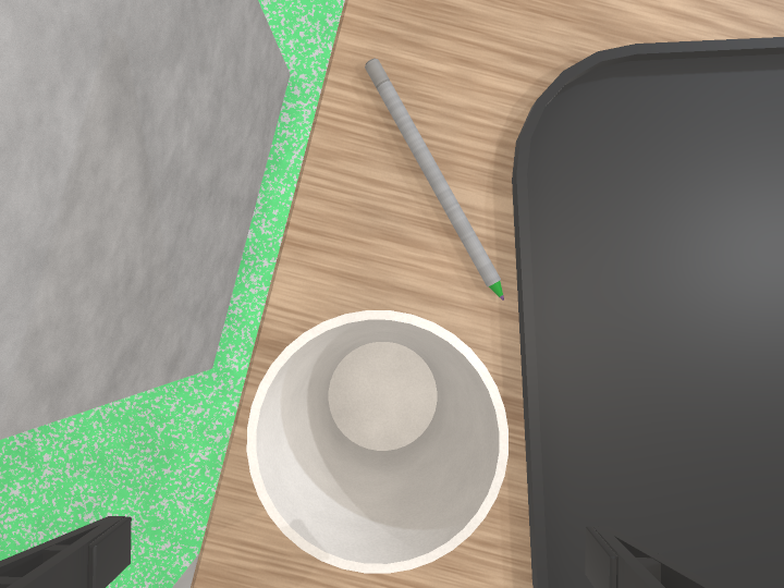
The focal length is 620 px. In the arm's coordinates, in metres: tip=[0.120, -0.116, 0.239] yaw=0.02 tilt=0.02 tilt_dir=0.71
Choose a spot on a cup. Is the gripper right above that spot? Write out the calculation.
Cup: at (377, 441)
Going straight down, the gripper lands at: (375, 419)
Error right in the picture ≈ 0.002 m
Error up in the picture ≈ -0.010 m
Picture right, in the arm's axes = (cos(yaw), sin(yaw)) = (cos(0.02), sin(0.02)) = (1.000, 0.020)
Picture up, in the arm's axes = (-sin(yaw), cos(yaw)) = (-0.020, 1.000)
Move = error right × picture right + error up × picture up = 0.002 × (1.000, 0.020) + (-0.010) × (-0.020, 1.000) = (0.002, -0.010) m
Target = tip + move = (0.120, -0.116) + (0.002, -0.010) = (0.122, -0.126) m
Length of the move = √(0.002² + (-0.010)²) = 0.010 m
Lined up (within 0.02 m)? 0.010 < 0.02, so yes
